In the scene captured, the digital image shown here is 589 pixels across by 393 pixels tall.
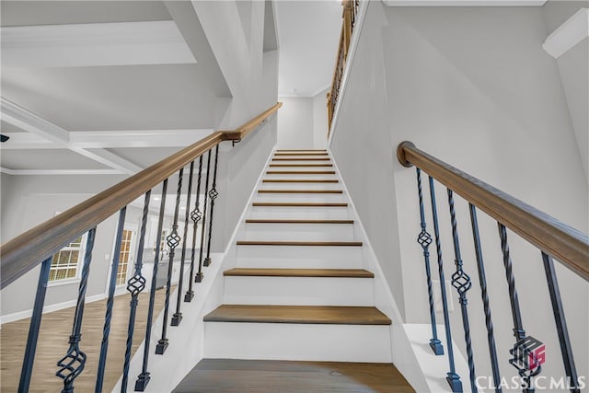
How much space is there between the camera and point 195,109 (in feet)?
7.59

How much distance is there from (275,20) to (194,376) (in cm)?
495

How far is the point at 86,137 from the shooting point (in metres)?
2.90

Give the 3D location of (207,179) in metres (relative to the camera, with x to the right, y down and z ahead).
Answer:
(-0.52, -0.11, 1.62)

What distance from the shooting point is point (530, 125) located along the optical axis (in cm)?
129

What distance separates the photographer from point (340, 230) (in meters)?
2.21

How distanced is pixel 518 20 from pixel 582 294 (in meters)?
1.35

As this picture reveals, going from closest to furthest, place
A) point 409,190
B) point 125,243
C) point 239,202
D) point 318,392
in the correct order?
point 318,392
point 409,190
point 239,202
point 125,243

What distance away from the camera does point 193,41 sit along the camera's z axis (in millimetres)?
1381

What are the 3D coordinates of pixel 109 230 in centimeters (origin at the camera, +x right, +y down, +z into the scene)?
(-436, 80, 631)

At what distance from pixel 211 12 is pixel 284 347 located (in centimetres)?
175

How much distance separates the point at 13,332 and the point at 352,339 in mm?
5014

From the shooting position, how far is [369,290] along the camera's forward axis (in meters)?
1.56

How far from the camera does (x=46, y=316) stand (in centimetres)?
467

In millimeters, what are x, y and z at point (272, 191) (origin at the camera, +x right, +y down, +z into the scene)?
(-233, -50, 2891)

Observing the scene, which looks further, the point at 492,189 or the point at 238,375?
the point at 238,375

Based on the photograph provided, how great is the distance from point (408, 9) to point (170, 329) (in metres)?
1.93

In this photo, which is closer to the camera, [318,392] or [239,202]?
[318,392]

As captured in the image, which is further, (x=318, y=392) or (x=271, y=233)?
(x=271, y=233)

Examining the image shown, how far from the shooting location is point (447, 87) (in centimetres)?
133

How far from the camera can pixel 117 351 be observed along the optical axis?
247cm

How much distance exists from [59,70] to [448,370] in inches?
107

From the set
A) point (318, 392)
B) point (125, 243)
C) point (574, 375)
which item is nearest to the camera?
point (574, 375)
